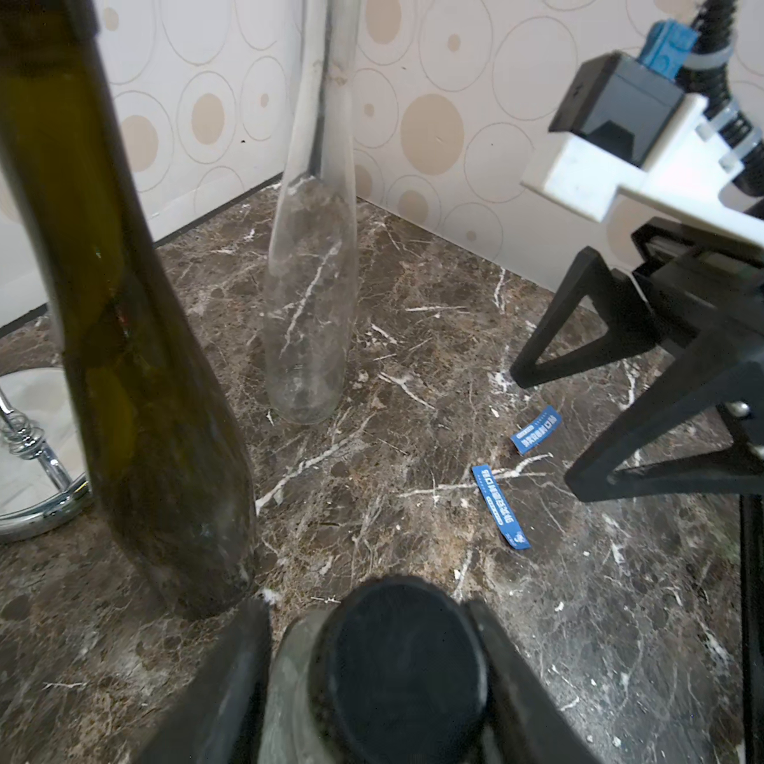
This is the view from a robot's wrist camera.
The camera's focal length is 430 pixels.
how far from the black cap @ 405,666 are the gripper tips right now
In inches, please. 1.3
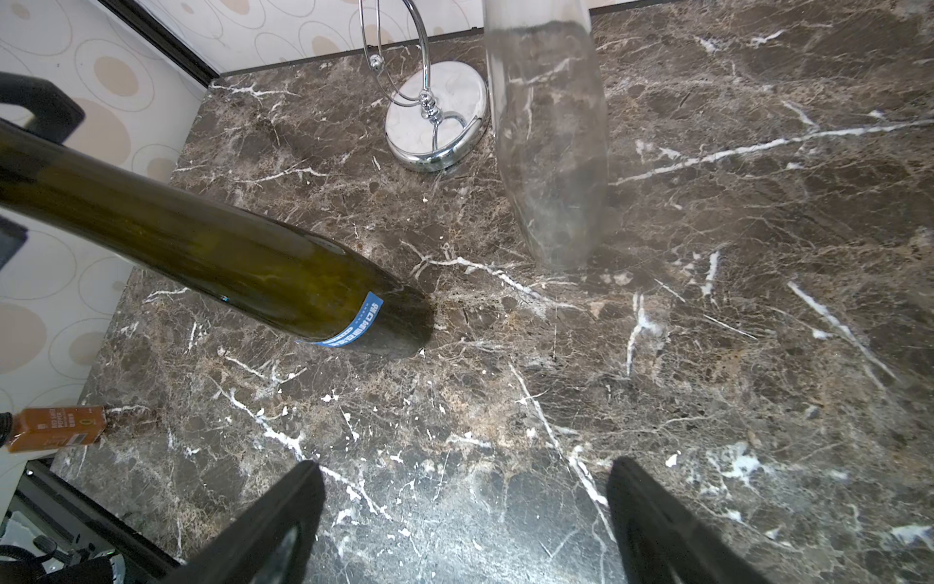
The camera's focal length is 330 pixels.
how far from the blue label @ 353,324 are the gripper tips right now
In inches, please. 6.9
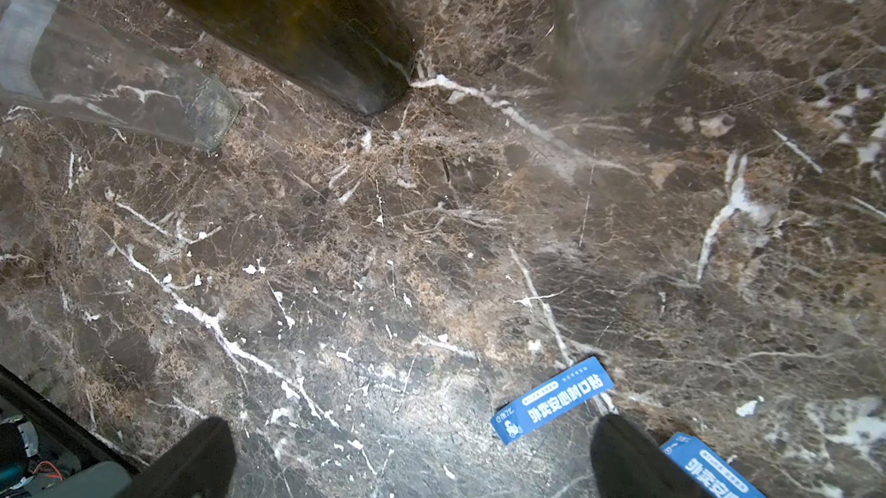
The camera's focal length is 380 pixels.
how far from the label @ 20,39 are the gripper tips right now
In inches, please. 11.6
